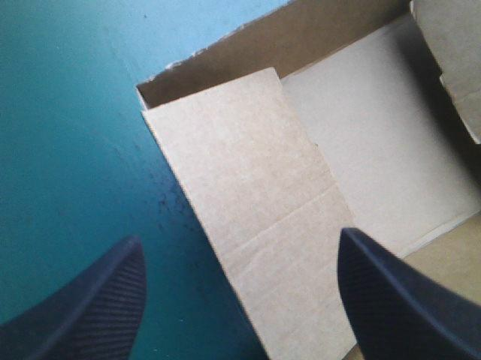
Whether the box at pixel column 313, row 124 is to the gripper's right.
Yep.
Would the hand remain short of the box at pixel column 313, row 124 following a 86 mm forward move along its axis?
Yep.
